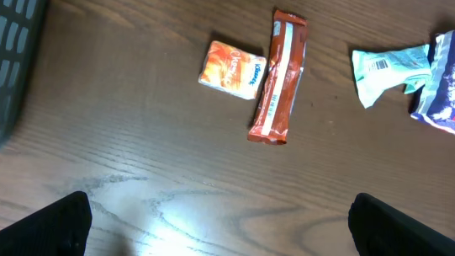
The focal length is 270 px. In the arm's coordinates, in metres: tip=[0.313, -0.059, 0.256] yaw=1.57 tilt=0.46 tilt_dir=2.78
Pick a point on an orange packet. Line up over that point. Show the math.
Orange packet: at (269, 129)
Going straight down, the gripper lands at: (182, 131)
Offset right in the picture ≈ 0.109 m
Offset up in the picture ≈ 0.005 m
Picture right, in the arm's axes = (cos(yaw), sin(yaw)) = (cos(1.57), sin(1.57)) = (0.001, 1.000)
Picture up, in the arm's axes = (-sin(yaw), cos(yaw)) = (-1.000, 0.001)
Move = offset right × picture right + offset up × picture up = 0.109 × (0.001, 1.000) + 0.005 × (-1.000, 0.001) = (-0.005, 0.109) m
Goal = tip + move = (0.313, -0.059) + (-0.005, 0.109) = (0.308, 0.050) m
Distance to move = √((-0.005)² + 0.109²) = 0.109 m
Lined up already (within 0.02 m)? 0.109 ≥ 0.02, so no
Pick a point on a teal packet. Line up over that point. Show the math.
Teal packet: at (388, 69)
Going straight down, the gripper lands at: (182, 131)
Offset right in the picture ≈ 0.272 m
Offset up in the picture ≈ 0.084 m
Picture right, in the arm's axes = (cos(yaw), sin(yaw)) = (cos(1.57), sin(1.57)) = (0.001, 1.000)
Picture up, in the arm's axes = (-sin(yaw), cos(yaw)) = (-1.000, 0.001)
Move = offset right × picture right + offset up × picture up = 0.272 × (0.001, 1.000) + 0.084 × (-1.000, 0.001) = (-0.084, 0.272) m
Goal = tip + move = (0.313, -0.059) + (-0.084, 0.272) = (0.229, 0.213) m
Distance to move = √((-0.084)² + 0.272²) = 0.285 m
Lined up already (within 0.02 m)? 0.285 ≥ 0.02, so no
